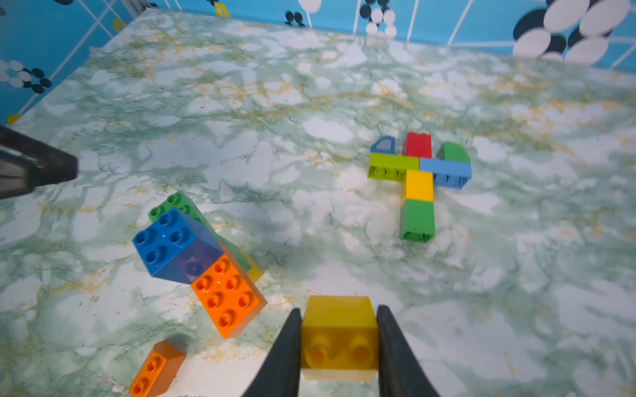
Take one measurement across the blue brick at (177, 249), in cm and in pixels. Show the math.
True size ~ 4.7 cm
Edge pixels: (155, 221), (198, 276)
Size in pixels = sqrt((198 - 155)**2 + (276 - 221)**2) = 70 px
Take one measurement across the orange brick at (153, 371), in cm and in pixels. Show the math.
True size ~ 3.2 cm
Edge pixels: (142, 365), (171, 382)
Size in pixels = sqrt((171 - 142)**2 + (382 - 365)**2) = 34 px
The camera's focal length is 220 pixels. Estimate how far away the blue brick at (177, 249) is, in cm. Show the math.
Distance from the camera = focal length * true size / size in pixels = 220 * 4.7 / 70 = 14.8 cm
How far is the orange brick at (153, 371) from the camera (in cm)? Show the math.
Distance from the camera = focal length * true size / size in pixels = 220 * 3.2 / 34 = 20.7 cm
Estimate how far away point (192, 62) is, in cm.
45.5
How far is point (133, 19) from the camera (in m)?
0.569
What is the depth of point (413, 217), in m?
0.252
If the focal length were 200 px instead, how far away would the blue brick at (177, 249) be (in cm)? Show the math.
Distance from the camera = focal length * true size / size in pixels = 200 * 4.7 / 70 = 13.4 cm
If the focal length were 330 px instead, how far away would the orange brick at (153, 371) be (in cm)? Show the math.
Distance from the camera = focal length * true size / size in pixels = 330 * 3.2 / 34 = 31.1 cm
